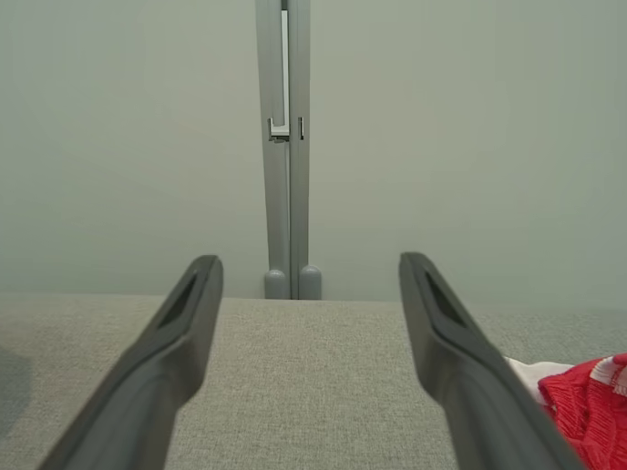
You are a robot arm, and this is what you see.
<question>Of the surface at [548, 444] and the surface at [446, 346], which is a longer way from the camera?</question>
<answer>The surface at [446, 346]</answer>
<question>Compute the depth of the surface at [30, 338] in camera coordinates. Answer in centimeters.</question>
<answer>36.4 cm</answer>
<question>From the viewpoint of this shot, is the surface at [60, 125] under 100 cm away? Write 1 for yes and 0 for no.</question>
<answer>1</answer>
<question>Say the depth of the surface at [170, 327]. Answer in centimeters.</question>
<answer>8.6 cm</answer>
